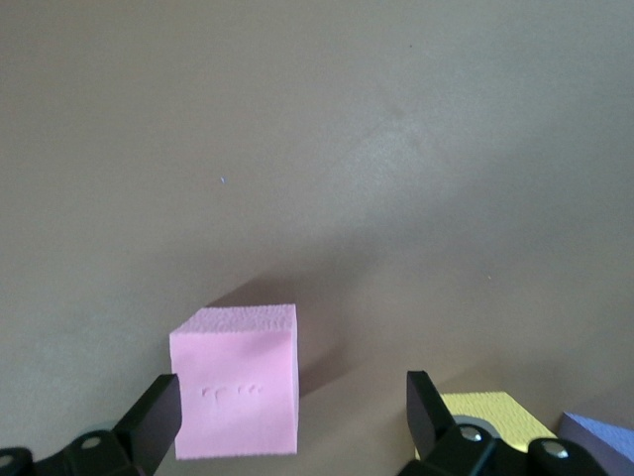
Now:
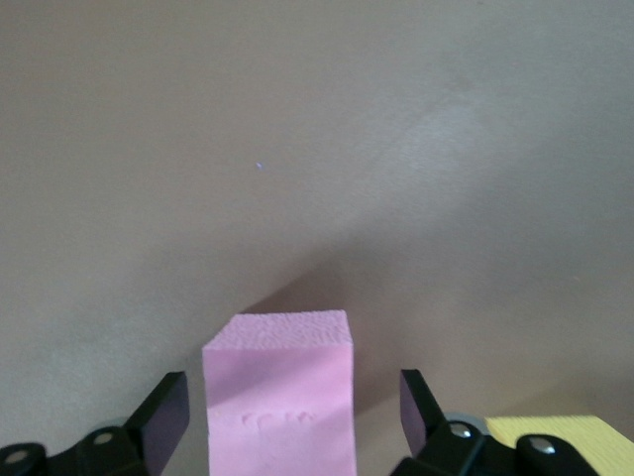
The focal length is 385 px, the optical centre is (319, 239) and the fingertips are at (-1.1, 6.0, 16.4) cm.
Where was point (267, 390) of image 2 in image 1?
[223, 368]
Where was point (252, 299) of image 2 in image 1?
[215, 295]
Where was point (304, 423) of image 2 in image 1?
[253, 395]
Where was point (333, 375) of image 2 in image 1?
[278, 355]
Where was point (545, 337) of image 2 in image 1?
[464, 326]
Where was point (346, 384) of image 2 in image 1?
[288, 362]
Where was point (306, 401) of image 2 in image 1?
[255, 376]
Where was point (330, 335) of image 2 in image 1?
[277, 323]
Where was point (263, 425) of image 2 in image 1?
[219, 397]
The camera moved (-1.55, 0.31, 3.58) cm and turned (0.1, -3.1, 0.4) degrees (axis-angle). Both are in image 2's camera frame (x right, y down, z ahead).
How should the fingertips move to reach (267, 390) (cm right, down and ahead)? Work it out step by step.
Same point in image 1: (223, 368)
Lens distortion: small
With the camera's turn undone = (223, 368) rotated by (-0.1, 3.1, -0.4) degrees = (246, 368)
Disparity in y = 368 − 390 = -22 px
Pixels from centre = 368 − 239 = 129 px
Depth = (focal length × move down − pixels from centre × move ahead) / disparity = (385 × 0.31 − 129 × 3.58) / (-22) = (119.35 − 461.82) / (-22) = -342.47 / (-22) = 15.6 cm
Right of the camera = (x − centre x) × depth / focal length = (267 − 319) × 15.6 / 385 = -2.1 cm
Down from the camera = (y − centre y) × depth / focal length = (390 − 239) × 15.6 / 385 = 6.1 cm
Offset = (right, down, depth) − fingertips = (-2.1, 6.1, 15.6) − (-1.1, 6.0, 16.4) = (-1.0, 0.1, -0.8) cm
Between the fingers? yes
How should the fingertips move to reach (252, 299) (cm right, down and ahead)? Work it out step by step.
Same point in image 1: (215, 295)
Lens distortion: small
With the camera's turn undone = (215, 295) rotated by (-0.1, 3.1, -0.4) degrees = (237, 296)
Disparity in x = 237 − 252 = -15 px
Pixels from centre = 237 − 319 = -82 px
Depth = (focal length × move right − pixels from centre × move ahead) / disparity = (385 × (-1.55) − (-82) × 3.58) / (-15) = (-596.75 − (-293.56)) / (-15) = -303.19 / (-15) = 20.2 cm
Right of the camera = (x − centre x) × depth / focal length = (252 − 319) × 20.2 / 385 = -3.5 cm
Down from the camera = (y − centre y) × depth / focal length = (299 − 239) × 20.2 / 385 = 3.1 cm
Offset = (right, down, depth) − fingertips = (-3.5, 3.1, 20.2) − (-1.1, 6.0, 16.4) = (-2.4, -2.9, 3.8) cm
Between the fingers? no
